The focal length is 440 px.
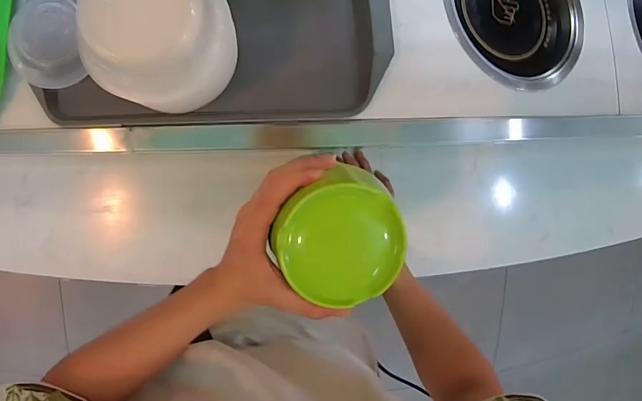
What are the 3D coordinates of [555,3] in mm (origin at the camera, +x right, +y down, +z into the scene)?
(374, -273, 557)

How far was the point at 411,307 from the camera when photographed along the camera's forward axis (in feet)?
1.640

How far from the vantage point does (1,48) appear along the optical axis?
0.397 meters

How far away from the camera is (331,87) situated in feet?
1.574

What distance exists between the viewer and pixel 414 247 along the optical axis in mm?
638

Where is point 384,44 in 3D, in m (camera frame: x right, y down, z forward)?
(0.074, -0.168, 0.460)

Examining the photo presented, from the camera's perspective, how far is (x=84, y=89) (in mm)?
450

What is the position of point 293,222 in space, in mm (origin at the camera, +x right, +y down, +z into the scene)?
(-19, 15, 308)

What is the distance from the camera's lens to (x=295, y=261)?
312mm

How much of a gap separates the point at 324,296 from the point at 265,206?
0.264 ft

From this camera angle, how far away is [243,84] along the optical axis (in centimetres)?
47.9

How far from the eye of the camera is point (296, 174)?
1.056 ft

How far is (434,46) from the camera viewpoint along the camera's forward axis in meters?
0.501
